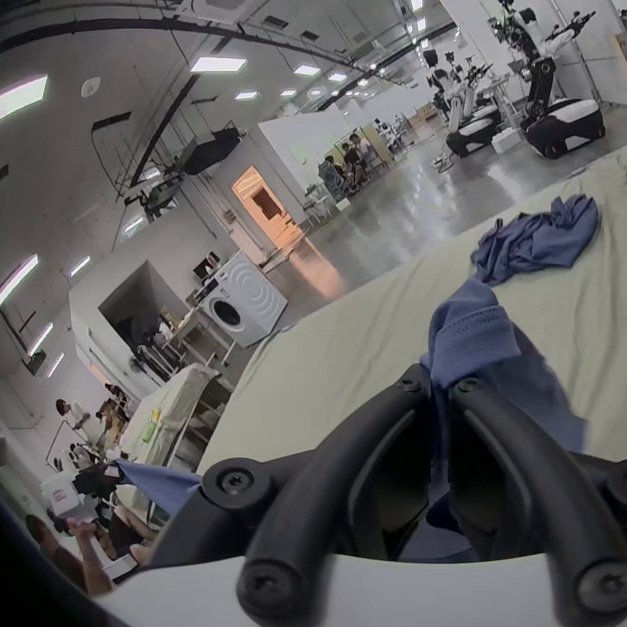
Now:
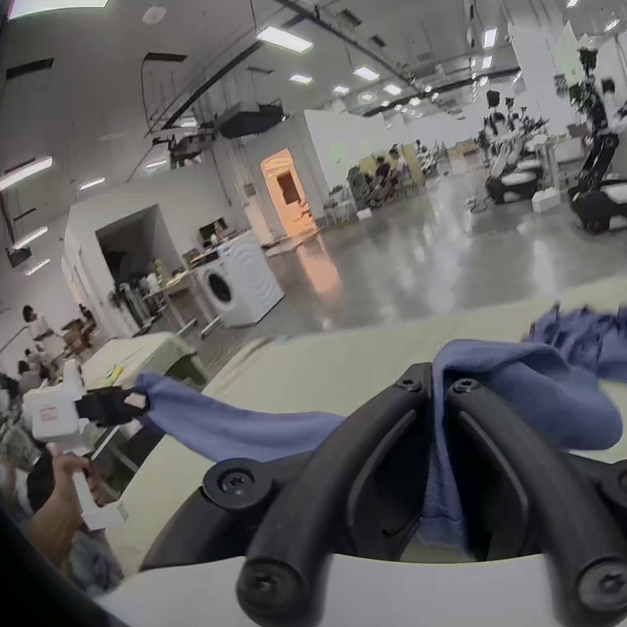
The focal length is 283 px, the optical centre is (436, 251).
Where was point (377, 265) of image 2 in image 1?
[365, 245]
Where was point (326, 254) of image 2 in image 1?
[317, 252]
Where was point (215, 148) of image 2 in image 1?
[185, 188]
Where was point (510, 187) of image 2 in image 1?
[470, 137]
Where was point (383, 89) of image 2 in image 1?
[329, 80]
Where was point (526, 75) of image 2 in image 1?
[462, 27]
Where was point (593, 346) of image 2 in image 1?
[527, 242]
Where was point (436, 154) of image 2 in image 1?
[399, 127]
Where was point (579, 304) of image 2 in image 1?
[517, 213]
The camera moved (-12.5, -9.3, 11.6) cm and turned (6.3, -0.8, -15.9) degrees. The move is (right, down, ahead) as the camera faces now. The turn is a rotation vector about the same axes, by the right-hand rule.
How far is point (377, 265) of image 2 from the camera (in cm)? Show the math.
In image 1: (365, 245)
Lens distortion: small
Without the rotation = (365, 245) rotated by (-6.3, 0.8, 15.9) degrees = (369, 257)
Disparity in x = 369 - 377 = -8 px, too small to triangulate
Depth by eye ≈ 307.8 cm
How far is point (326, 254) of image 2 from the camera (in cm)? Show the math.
In image 1: (317, 252)
Lens distortion: too large to triangulate
Depth by eye ≈ 418.2 cm
